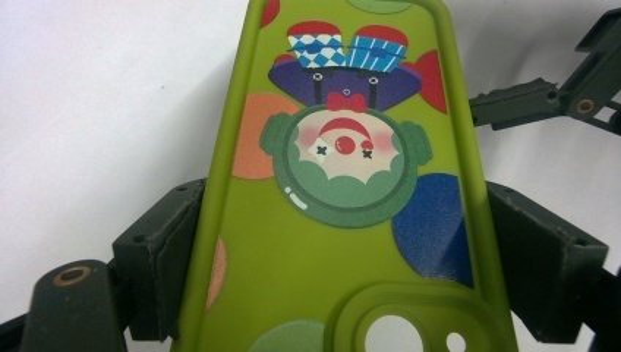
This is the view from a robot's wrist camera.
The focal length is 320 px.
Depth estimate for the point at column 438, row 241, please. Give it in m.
Approximately 0.072 metres.

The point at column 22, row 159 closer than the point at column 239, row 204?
No.

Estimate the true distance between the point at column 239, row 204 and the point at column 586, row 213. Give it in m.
Approximately 0.191 metres.

